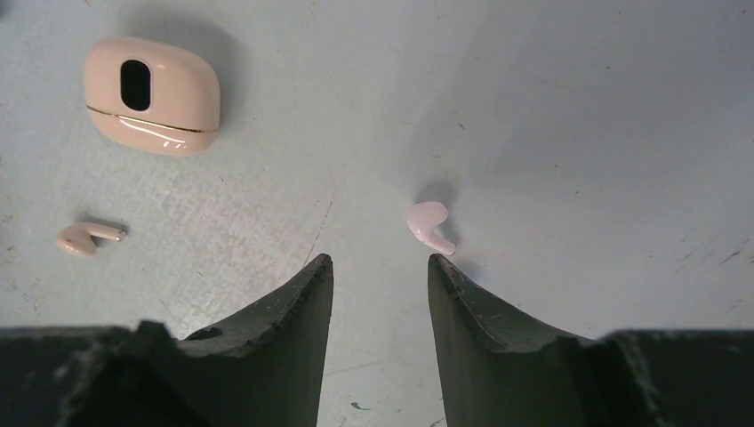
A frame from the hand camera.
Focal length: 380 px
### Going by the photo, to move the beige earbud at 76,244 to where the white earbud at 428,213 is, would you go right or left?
Right.

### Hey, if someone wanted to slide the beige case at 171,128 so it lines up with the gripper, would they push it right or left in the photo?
Right.

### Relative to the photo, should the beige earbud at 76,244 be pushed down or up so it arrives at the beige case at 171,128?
Up.

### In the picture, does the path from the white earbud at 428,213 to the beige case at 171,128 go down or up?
Up.

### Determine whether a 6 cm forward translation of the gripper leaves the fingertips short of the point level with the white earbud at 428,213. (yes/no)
No.

